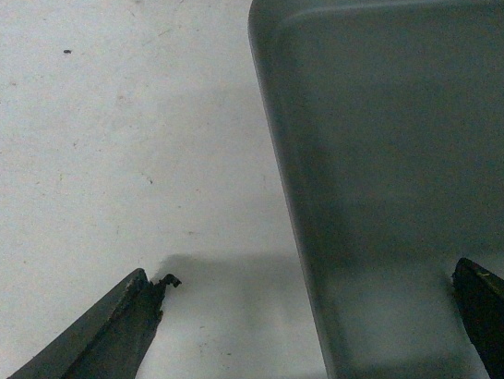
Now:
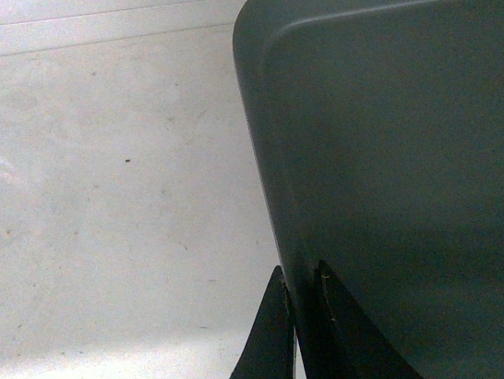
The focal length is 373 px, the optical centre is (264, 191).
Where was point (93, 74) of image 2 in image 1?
out of view
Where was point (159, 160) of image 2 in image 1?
[116, 54]
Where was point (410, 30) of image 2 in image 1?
out of view
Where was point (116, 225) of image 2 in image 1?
[41, 141]
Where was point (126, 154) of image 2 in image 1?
[64, 43]
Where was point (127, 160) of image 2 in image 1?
[67, 51]
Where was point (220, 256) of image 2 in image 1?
[205, 196]
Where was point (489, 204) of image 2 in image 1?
out of view
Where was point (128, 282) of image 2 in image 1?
[53, 228]
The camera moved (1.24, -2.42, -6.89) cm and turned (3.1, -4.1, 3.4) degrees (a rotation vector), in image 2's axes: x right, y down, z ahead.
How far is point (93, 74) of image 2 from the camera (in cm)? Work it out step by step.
Match in image 1: out of view, so can't triangulate
Depth ~ 26.1 cm
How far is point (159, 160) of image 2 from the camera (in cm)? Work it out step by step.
Match in image 1: (116, 54)
Lens distortion: small
Corrected for the turn = (116, 54) rotated by (-3.1, 4.1, -3.4) degrees = (141, 87)
Disparity in y = 87 - 160 = -73 px
Pixels from centre = 87 - 191 = -104 px
Depth = (focal length * move down - pixels from centre * move ahead) / disparity = (373 * (-2.42) - (-104) * (-6.89)) / (-73) = (-902.66 - 716.56) / (-73) = -1619.22 / (-73) = 22.2 cm
